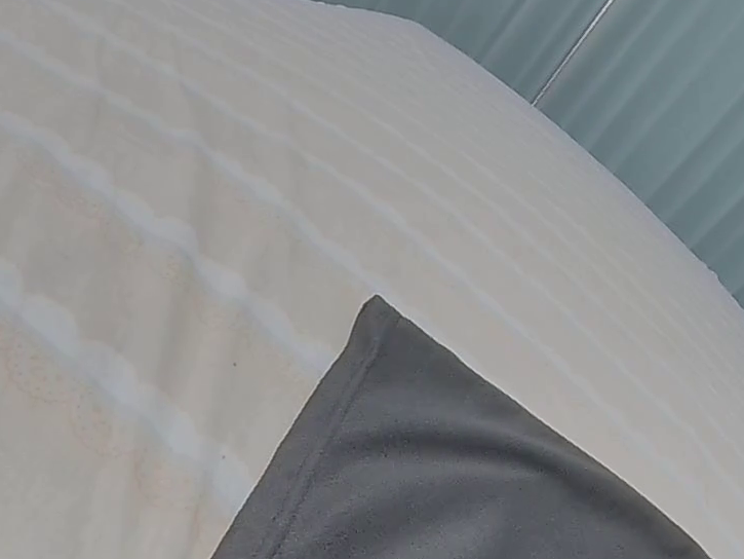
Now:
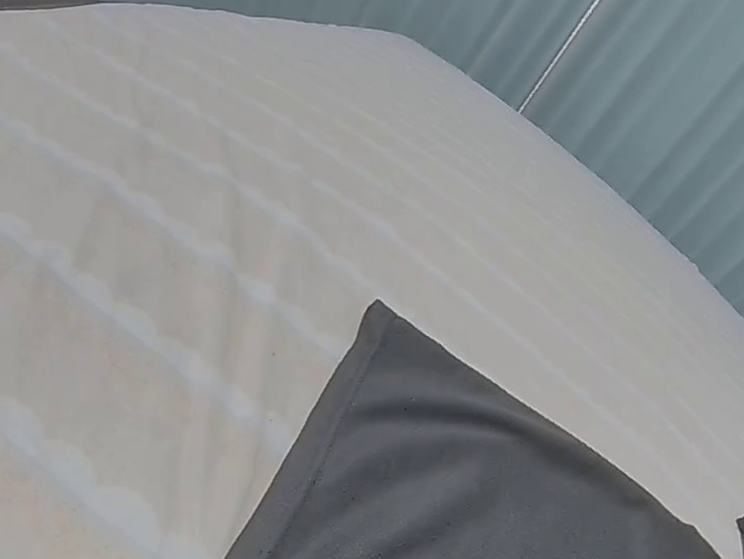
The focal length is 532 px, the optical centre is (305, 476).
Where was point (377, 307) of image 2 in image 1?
[376, 305]
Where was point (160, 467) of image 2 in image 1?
[58, 527]
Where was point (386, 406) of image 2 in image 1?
[384, 428]
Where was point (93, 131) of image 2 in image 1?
[40, 88]
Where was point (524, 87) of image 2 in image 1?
[539, 81]
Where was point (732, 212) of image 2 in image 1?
out of view
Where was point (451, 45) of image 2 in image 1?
[463, 37]
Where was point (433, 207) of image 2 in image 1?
[445, 192]
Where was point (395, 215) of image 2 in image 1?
[401, 198]
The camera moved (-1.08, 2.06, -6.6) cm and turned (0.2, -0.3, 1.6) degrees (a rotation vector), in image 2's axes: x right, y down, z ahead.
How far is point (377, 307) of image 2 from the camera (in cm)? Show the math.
Same point in image 1: (376, 305)
Lens distortion: small
Corrected for the turn = (376, 305) rotated by (-0.2, 0.3, -1.6) degrees = (374, 305)
Disparity in x = 374 - 377 = -3 px, too small to triangulate
Depth by eye ≈ 31.2 cm
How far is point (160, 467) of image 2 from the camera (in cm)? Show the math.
Same point in image 1: (58, 527)
Lens distortion: too large to triangulate
Depth by eye ≈ 20.9 cm
